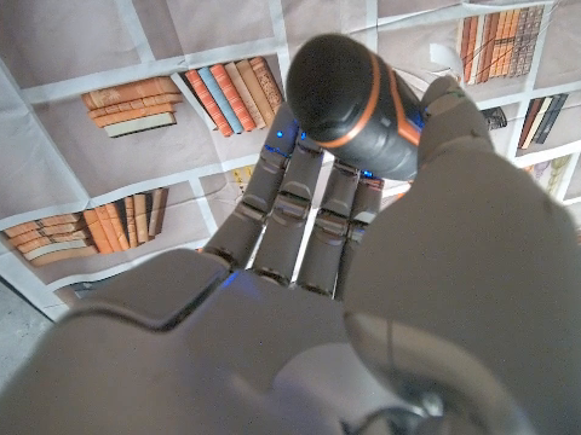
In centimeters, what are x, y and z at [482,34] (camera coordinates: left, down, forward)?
(-35.3, -31.2, 46.1)

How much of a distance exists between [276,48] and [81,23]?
0.824ft

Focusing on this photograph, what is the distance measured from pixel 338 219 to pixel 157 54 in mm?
426

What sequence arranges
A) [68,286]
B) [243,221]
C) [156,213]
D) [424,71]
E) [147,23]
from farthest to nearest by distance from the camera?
[68,286] → [156,213] → [424,71] → [147,23] → [243,221]

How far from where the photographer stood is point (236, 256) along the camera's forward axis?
10.5 cm

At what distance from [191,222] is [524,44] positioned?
733 mm

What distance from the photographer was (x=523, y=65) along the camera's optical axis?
1.632 feet

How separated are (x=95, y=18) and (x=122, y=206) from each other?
0.865ft

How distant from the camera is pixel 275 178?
0.126 m

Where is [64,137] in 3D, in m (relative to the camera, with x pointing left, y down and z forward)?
(0.337, -0.112, 0.464)

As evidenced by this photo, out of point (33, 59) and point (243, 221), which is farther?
point (33, 59)

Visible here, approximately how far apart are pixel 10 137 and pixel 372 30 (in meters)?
0.569

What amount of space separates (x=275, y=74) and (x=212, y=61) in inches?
3.73

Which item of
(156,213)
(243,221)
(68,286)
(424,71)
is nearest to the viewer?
(243,221)

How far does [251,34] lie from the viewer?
424 millimetres

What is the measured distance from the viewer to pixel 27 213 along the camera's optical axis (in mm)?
523

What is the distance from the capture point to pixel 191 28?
413 millimetres

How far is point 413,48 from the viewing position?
1.501 ft

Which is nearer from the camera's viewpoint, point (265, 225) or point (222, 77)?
point (265, 225)

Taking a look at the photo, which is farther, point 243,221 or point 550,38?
point 550,38

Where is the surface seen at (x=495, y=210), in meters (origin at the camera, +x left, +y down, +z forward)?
(-0.042, -0.001, 0.050)

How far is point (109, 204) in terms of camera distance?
20.77 inches

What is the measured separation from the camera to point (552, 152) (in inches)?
23.98
